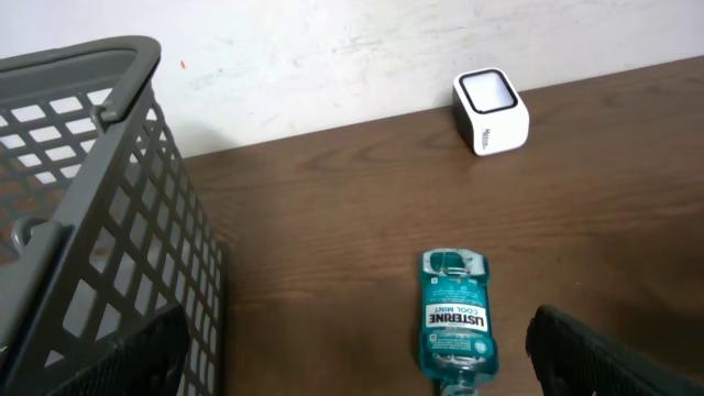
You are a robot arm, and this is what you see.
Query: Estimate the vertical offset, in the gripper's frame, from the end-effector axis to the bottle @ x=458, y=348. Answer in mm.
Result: The gripper's vertical error to the bottle @ x=458, y=348, expressed in its own frame, is 190 mm down.
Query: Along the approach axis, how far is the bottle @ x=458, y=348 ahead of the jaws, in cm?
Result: Measured along the approach axis, the fingertips are short of the bottle @ x=458, y=348 by 15.8 cm.
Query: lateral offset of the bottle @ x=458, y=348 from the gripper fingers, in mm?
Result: Measured left/right from the fingertips, the bottle @ x=458, y=348 sits 93 mm to the right.
